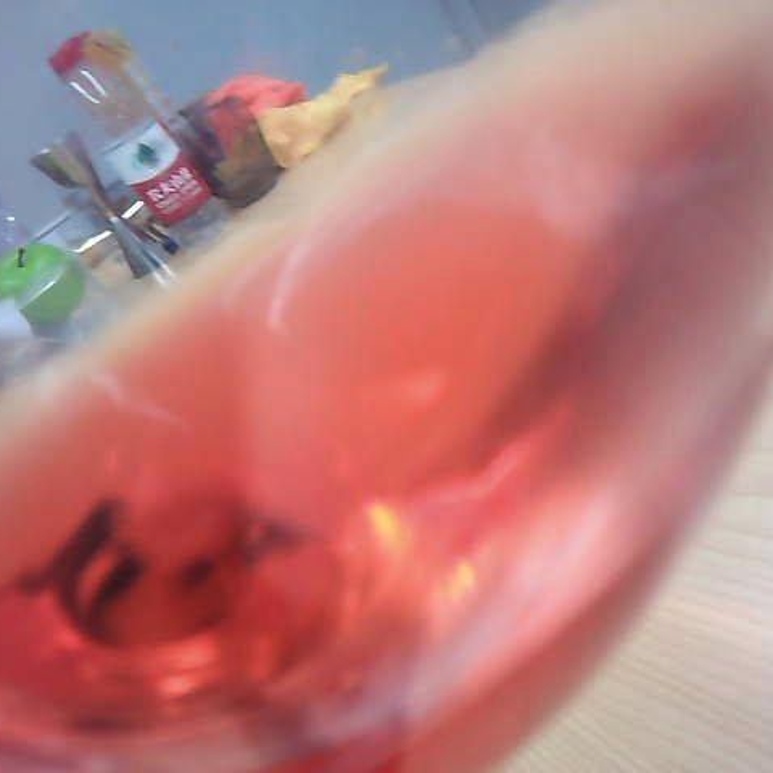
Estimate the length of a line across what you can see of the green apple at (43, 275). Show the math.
Actual size ≈ 6.7 cm
Endpoints: (20, 308), (62, 249)
Size in the image = √((62 - 20)² + (308 - 249)²) = 72 px
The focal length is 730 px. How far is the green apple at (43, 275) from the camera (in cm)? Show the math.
Distance from the camera = focal length · actual size / size in the image = 730 · 6.7 / 72 = 67.9 cm
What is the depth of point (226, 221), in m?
0.793
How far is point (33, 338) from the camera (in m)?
0.656
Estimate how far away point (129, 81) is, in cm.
72.0
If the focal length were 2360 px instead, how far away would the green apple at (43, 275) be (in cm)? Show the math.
Distance from the camera = focal length · actual size / size in the image = 2360 · 6.7 / 72 = 219.6 cm
